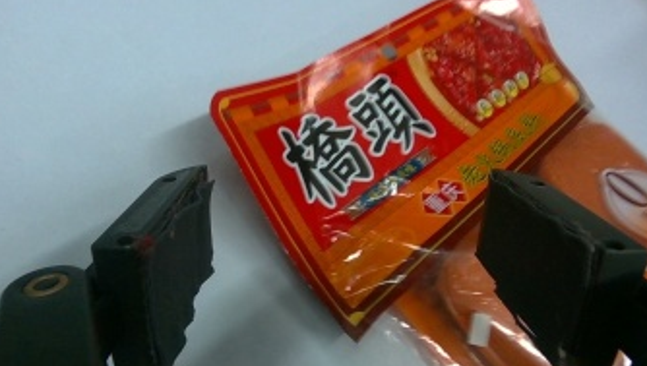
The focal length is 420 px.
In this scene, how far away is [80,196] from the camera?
130mm

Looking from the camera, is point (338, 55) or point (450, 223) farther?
point (338, 55)

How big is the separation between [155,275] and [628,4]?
365 mm

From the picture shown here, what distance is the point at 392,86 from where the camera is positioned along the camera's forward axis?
17.4 cm

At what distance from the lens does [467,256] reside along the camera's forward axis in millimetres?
144

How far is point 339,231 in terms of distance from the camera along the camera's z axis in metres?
0.140

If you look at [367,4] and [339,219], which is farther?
[367,4]

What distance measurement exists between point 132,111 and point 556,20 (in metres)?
0.254

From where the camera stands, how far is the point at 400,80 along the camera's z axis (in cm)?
17.7

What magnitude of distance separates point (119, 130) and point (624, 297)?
0.147 meters

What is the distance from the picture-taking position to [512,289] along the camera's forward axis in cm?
9.0

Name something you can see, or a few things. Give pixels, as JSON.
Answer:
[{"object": "orange pack", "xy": [518, 335]}]

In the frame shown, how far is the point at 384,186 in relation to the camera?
153mm

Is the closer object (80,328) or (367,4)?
(80,328)

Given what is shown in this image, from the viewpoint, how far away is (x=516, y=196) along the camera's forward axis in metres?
0.089

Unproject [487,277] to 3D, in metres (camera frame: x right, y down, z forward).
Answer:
(0.053, 0.031, 0.138)

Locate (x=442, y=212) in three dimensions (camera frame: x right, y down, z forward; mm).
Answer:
(43, 10, 154)

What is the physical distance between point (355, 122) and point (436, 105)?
0.040 m
